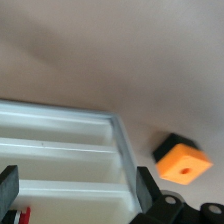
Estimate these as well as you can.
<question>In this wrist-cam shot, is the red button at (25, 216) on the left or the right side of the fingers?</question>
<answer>For the red button at (25, 216), it's left.</answer>
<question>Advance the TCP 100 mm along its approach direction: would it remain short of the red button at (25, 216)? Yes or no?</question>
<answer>no</answer>
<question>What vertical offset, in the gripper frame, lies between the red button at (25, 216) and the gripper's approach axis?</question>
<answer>Nudge it 84 mm down.</answer>
